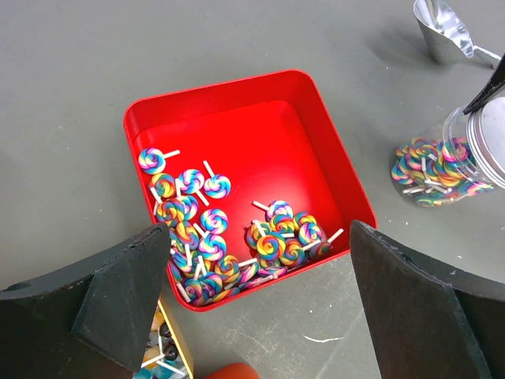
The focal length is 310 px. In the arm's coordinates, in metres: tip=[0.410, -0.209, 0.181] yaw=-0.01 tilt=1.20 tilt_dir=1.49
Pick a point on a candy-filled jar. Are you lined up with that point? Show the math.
Candy-filled jar: pixel (453, 162)
Going straight down, the gripper lands at: (235, 260)
Offset right in the image ≈ 0.192 m
Offset up in the image ≈ 0.084 m
Image right, in the arm's axes = (cos(yaw), sin(yaw)) = (cos(-0.01), sin(-0.01)) = (1.000, -0.010)
Image up, in the arm's axes = (-sin(yaw), cos(yaw)) = (0.010, 1.000)
Move = offset right × image right + offset up × image up = 0.192 × (1.000, -0.010) + 0.084 × (0.010, 1.000) = (0.193, 0.082) m
Goal = tip + move = (0.410, -0.209) + (0.193, 0.082) = (0.603, -0.127) m
Length of the move = √(0.193² + 0.082²) = 0.210 m
Lined up (within 0.02 m)? 0.210 ≥ 0.02, so no
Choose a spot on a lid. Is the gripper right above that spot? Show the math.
Lid: pixel (486, 122)
Going straight down, the gripper lands at: (235, 260)
Offset right in the image ≈ 0.203 m
Offset up in the image ≈ 0.107 m
Image right, in the arm's axes = (cos(yaw), sin(yaw)) = (cos(-0.01), sin(-0.01)) = (1.000, -0.010)
Image up, in the arm's axes = (-sin(yaw), cos(yaw)) = (0.010, 1.000)
Move = offset right × image right + offset up × image up = 0.203 × (1.000, -0.010) + 0.107 × (0.010, 1.000) = (0.204, 0.105) m
Goal = tip + move = (0.410, -0.209) + (0.204, 0.105) = (0.614, -0.104) m
Length of the move = √(0.204² + 0.105²) = 0.229 m
Lined up (within 0.02 m)? 0.229 ≥ 0.02, so no
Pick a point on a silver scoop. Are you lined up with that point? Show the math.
Silver scoop: pixel (446, 33)
Going straight down, the gripper lands at: (235, 260)
Offset right in the image ≈ 0.264 m
Offset up in the image ≈ 0.288 m
Image right, in the arm's axes = (cos(yaw), sin(yaw)) = (cos(-0.01), sin(-0.01)) = (1.000, -0.010)
Image up, in the arm's axes = (-sin(yaw), cos(yaw)) = (0.010, 1.000)
Move = offset right × image right + offset up × image up = 0.264 × (1.000, -0.010) + 0.288 × (0.010, 1.000) = (0.267, 0.285) m
Goal = tip + move = (0.410, -0.209) + (0.267, 0.285) = (0.677, 0.076) m
Length of the move = √(0.267² + 0.285²) = 0.391 m
Lined up (within 0.02 m)? 0.391 ≥ 0.02, so no
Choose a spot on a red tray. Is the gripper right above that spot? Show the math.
Red tray: pixel (263, 132)
Going straight down, the gripper lands at: (235, 260)
Offset right in the image ≈ 0.030 m
Offset up in the image ≈ 0.140 m
Image right, in the arm's axes = (cos(yaw), sin(yaw)) = (cos(-0.01), sin(-0.01)) = (1.000, -0.010)
Image up, in the arm's axes = (-sin(yaw), cos(yaw)) = (0.010, 1.000)
Move = offset right × image right + offset up × image up = 0.030 × (1.000, -0.010) + 0.140 × (0.010, 1.000) = (0.031, 0.140) m
Goal = tip + move = (0.410, -0.209) + (0.031, 0.140) = (0.441, -0.069) m
Length of the move = √(0.031² + 0.140²) = 0.143 m
Lined up (within 0.02 m)? 0.143 ≥ 0.02, so no
